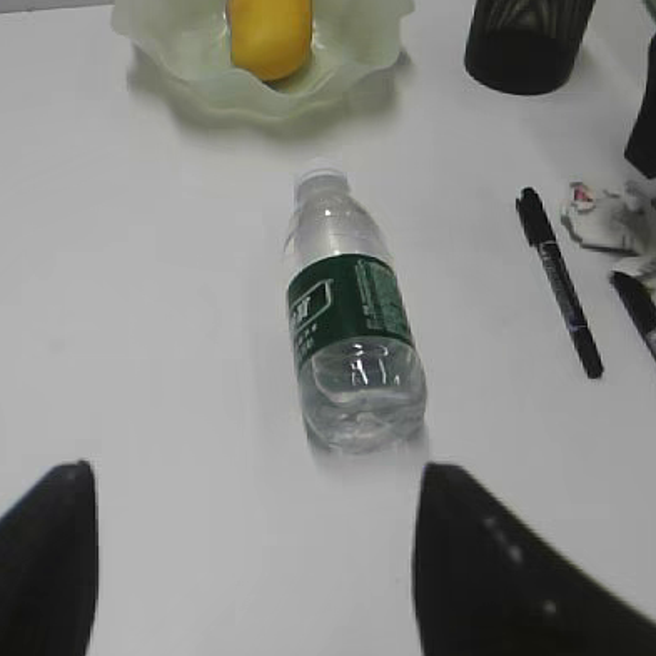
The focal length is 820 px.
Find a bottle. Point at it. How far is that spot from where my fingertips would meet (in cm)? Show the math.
Where the fingertips would meet: at (254, 545), depth ≈ 12.0 cm
Bottle: at (359, 369), depth ≈ 37.6 cm
Ahead = object depth - fingertip depth = 37.6 - 12.0 = 25.6 cm
Right of the fingertips ≈ 5.4 cm
Down from the fingertips ≈ -0.5 cm
Total distance = sqrt(ahead^2 + right^2 + down^2) = sqrt(25.6^2 + 5.4^2 + (-0.5)^2) = 26.2 cm
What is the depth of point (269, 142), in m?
0.56
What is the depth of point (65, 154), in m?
0.56
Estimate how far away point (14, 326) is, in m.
0.46
